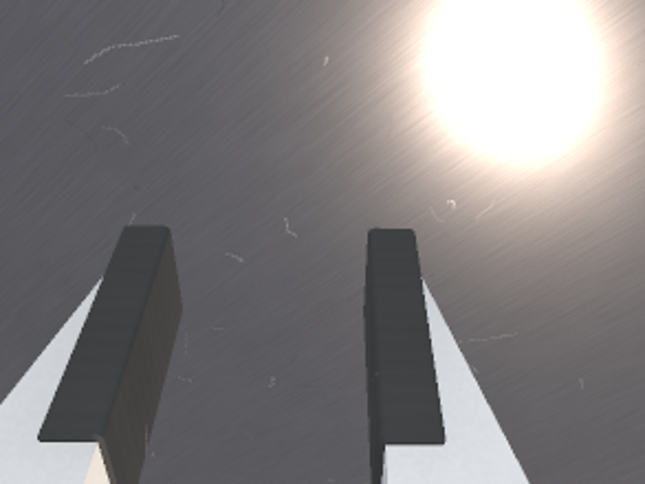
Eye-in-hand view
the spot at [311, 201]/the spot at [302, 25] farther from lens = The spot at [311, 201]
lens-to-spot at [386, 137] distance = 205 mm
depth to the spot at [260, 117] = 202 mm
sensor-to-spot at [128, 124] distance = 205 mm
